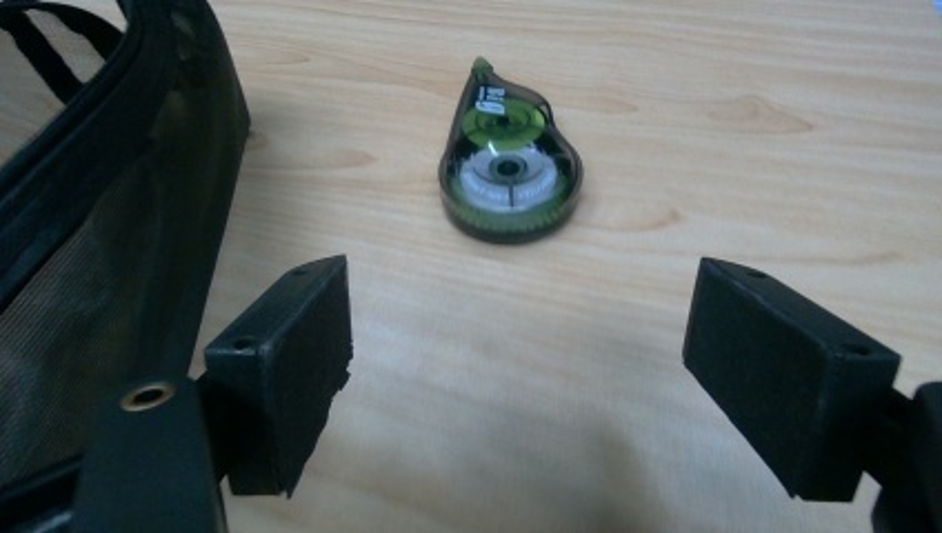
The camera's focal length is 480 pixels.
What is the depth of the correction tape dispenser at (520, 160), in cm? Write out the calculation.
Actual span: about 5.0 cm
Edges: (450, 139), (580, 178)
Span in pixels = sqrt((580 - 450)^2 + (178 - 139)^2) = 136 px
Distance from the camera = focal length * actual span / span in pixels = 480 * 5.0 / 136 = 17.6 cm
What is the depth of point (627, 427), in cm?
12.4
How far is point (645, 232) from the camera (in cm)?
16.3
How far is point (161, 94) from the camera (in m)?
0.11
